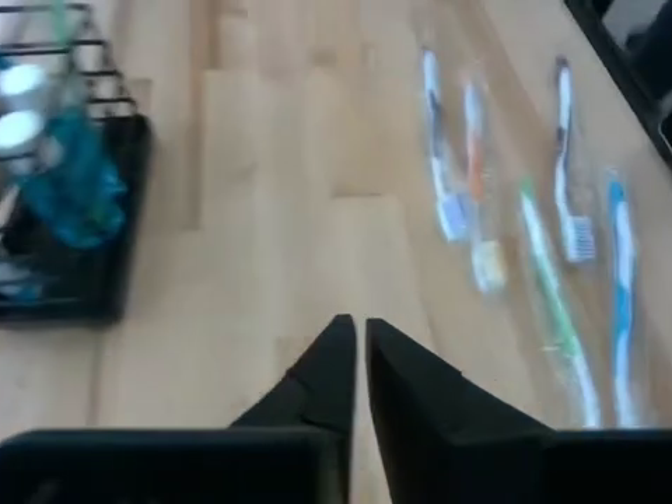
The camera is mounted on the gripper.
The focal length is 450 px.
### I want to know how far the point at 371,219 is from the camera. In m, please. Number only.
0.293

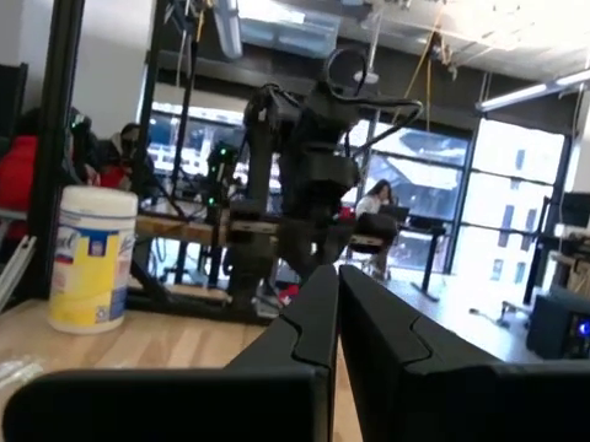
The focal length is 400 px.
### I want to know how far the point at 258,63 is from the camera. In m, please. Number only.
4.104

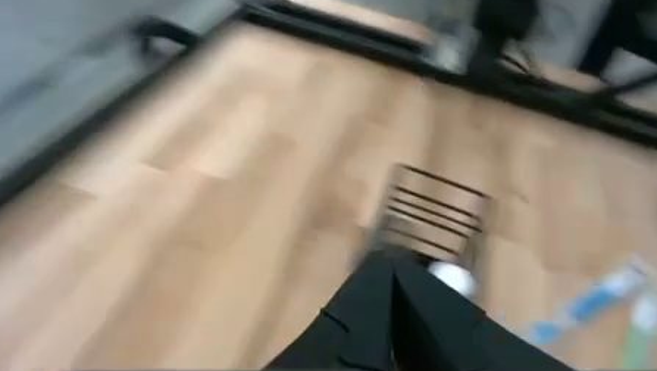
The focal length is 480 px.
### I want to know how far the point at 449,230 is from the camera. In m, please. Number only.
0.444

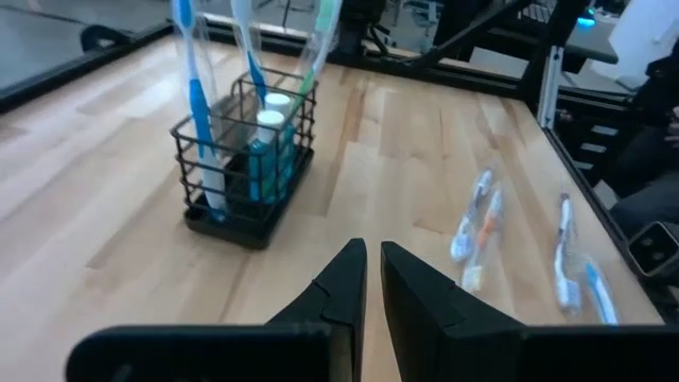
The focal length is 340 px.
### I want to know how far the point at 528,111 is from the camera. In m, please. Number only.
0.675

